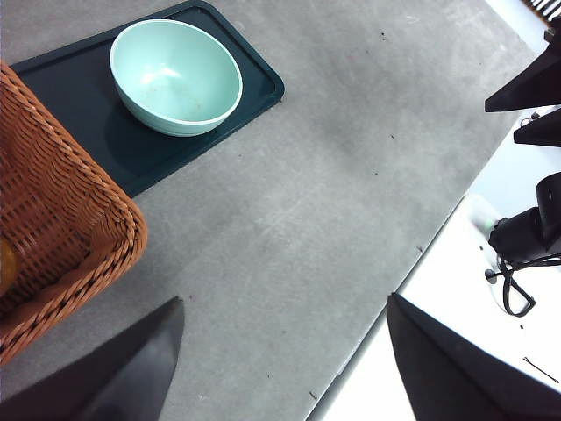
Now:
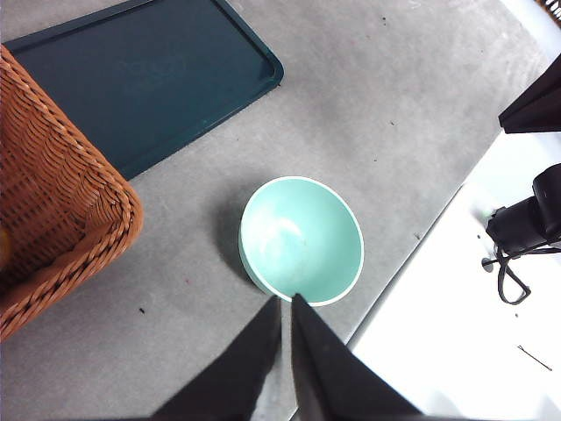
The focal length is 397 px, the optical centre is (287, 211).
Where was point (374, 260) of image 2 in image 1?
[377, 273]
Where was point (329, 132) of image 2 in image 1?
[330, 146]
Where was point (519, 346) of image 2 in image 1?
[525, 358]
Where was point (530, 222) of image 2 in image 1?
[532, 233]
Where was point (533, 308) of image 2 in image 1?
[538, 319]
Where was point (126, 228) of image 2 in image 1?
[131, 246]
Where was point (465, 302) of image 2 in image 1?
[469, 314]
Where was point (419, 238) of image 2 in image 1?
[421, 250]
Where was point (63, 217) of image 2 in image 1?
[68, 235]
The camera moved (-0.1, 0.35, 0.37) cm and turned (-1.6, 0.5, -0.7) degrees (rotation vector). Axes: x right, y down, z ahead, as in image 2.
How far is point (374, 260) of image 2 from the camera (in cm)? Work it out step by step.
Same point in image 1: (377, 273)
Lens distortion: small
With the camera's turn undone = (377, 273) rotated by (1.6, -0.5, 0.7) degrees = (372, 263)
Disparity in y = 263 - 260 = 3 px, too small to triangulate
Depth ~ 44.3 cm
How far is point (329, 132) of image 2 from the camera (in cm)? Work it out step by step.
Same point in image 1: (330, 146)
Lens distortion: small
With the camera's turn undone = (330, 146) rotated by (1.6, -0.5, 0.7) degrees = (328, 135)
Disparity in y = 135 - 132 = 3 px, too small to triangulate
Depth ~ 48.7 cm
